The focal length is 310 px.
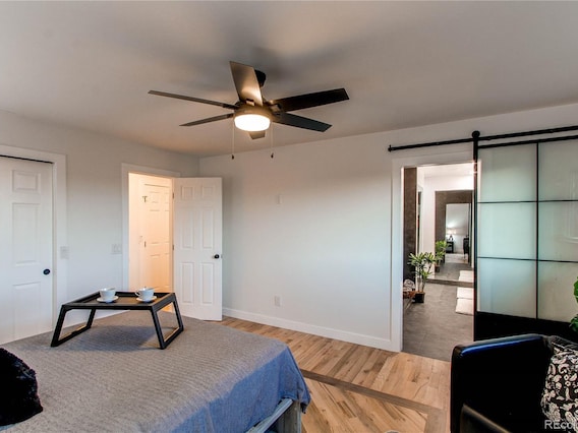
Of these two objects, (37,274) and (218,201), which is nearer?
(37,274)

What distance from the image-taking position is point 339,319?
3.71 m

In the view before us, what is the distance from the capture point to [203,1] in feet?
4.46

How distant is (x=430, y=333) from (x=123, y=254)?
3851mm

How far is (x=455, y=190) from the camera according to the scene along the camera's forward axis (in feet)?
22.8

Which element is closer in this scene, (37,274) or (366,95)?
(366,95)

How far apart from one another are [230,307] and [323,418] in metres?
2.56

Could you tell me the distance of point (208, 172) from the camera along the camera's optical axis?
4.76 metres

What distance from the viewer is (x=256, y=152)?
4311 millimetres

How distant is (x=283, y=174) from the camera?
410 cm

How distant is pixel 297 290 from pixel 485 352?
8.02 ft

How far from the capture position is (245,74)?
62.1 inches

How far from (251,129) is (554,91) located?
2.26 m

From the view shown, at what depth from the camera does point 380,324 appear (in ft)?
11.4

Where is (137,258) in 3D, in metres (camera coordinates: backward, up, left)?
(-5.13, -0.70, 2.49)

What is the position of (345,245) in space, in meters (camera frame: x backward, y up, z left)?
(-3.67, -0.34, -0.66)

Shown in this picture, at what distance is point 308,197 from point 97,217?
7.99 ft

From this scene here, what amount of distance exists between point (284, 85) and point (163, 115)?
1.28m

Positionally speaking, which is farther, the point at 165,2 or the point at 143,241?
the point at 143,241

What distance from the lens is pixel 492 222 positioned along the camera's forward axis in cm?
295

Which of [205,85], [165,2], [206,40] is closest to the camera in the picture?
[165,2]

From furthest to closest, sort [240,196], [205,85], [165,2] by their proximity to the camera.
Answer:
[240,196]
[205,85]
[165,2]

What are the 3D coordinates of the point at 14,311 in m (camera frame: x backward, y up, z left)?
(-2.84, -0.87, 2.52)
